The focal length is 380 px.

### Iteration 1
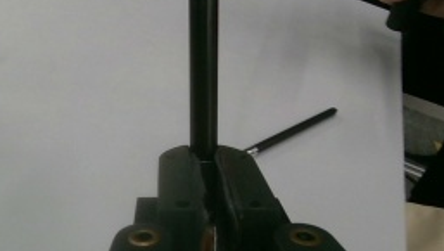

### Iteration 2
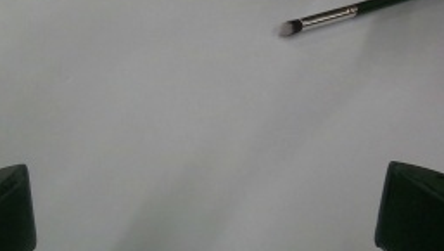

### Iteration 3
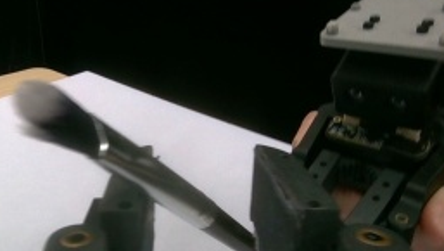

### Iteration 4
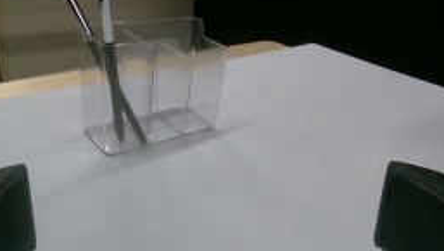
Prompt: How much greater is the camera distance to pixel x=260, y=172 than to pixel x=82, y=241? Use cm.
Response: 10.7 centimeters.

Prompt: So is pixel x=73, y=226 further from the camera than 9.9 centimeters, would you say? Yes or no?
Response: Yes.

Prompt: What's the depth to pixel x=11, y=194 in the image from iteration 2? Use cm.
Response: 7.4 centimeters.

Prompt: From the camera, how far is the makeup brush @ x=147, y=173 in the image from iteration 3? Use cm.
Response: 7.3 centimeters.

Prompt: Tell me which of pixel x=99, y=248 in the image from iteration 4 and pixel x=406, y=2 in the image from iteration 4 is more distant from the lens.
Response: Pixel x=406, y=2 in the image from iteration 4.

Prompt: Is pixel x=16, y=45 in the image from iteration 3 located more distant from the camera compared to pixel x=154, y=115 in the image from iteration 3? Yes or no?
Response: Yes.

